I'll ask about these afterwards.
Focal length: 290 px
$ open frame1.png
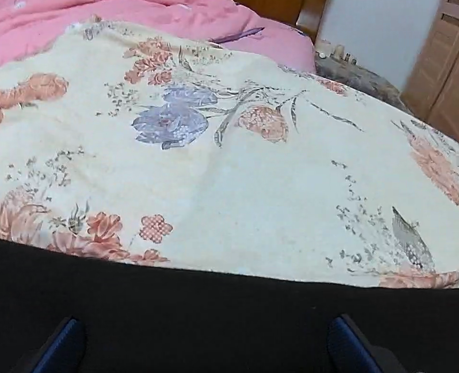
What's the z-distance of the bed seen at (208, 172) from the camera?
Looks like 0.189 m.
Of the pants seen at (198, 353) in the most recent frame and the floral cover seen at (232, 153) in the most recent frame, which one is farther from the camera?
The floral cover lies farther out.
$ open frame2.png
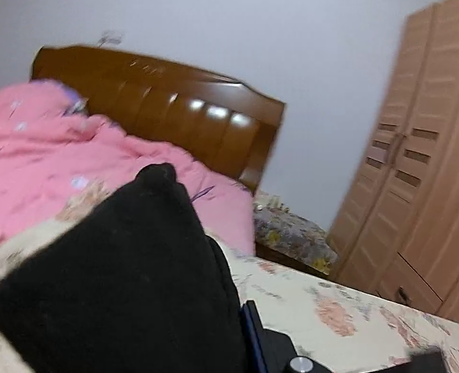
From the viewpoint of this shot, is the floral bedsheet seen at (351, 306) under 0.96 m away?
Yep.
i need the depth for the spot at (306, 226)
Around 1.805 m.
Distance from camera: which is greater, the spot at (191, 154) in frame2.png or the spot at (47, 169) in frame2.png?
Probably the spot at (191, 154) in frame2.png.
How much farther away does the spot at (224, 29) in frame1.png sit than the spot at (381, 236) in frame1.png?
0.648 m behind.
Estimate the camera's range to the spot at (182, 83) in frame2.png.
That's 1.743 m.
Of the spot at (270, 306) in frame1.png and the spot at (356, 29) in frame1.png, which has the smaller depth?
The spot at (270, 306) in frame1.png.
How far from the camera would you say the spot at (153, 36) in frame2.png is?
The camera is 1.773 m from the spot at (153, 36) in frame2.png.
